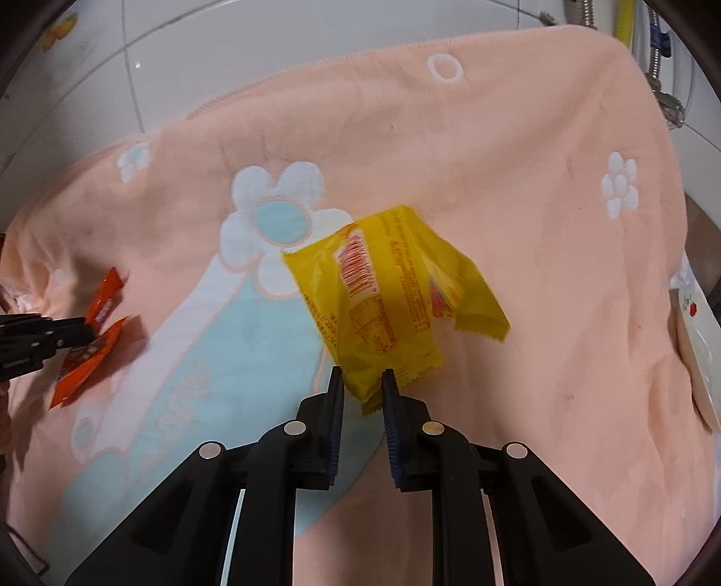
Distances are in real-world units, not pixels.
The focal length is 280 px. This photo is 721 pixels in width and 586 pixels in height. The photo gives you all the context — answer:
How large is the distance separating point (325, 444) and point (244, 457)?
0.025m

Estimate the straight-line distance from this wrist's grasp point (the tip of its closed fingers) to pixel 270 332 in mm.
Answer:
54

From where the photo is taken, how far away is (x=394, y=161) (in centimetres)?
14.2

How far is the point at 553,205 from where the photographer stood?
0.127 meters

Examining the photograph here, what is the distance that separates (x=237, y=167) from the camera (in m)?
0.142

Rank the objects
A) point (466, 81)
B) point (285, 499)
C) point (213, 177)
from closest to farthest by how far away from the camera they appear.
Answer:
point (285, 499), point (466, 81), point (213, 177)

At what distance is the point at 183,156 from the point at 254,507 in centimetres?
18.5

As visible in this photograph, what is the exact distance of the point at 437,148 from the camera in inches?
5.23

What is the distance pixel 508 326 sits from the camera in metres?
0.121

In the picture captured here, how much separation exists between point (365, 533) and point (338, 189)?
0.571ft

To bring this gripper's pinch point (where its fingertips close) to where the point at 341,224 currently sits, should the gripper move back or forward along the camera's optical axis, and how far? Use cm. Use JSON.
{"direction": "forward", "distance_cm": 3.0}

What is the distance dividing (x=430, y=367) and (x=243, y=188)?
0.482 ft

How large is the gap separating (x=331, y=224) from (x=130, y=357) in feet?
0.511

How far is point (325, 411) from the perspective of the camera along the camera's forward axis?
0.284 ft

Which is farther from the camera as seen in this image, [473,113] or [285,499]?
[473,113]

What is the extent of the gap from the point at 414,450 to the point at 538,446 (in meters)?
0.072

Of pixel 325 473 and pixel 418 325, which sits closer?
pixel 325 473

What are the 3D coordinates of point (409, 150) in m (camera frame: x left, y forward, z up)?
(-0.028, 0.137, 0.088)

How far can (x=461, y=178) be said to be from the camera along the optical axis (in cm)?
13.7

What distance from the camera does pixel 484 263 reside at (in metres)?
0.140

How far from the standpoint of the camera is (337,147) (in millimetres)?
141

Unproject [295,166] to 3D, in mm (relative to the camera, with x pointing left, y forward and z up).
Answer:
(37, 145, 83)

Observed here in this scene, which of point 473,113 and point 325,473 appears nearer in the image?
point 325,473

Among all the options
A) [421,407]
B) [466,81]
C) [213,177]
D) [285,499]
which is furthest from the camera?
[213,177]

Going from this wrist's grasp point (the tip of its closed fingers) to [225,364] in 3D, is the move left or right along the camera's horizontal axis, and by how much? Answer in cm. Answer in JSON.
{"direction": "left", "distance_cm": 7.0}

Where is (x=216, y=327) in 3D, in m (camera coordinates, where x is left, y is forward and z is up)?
(0.081, 0.143, -0.011)

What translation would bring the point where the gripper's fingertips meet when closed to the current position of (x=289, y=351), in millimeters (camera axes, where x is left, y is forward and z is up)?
(36, 4, 15)
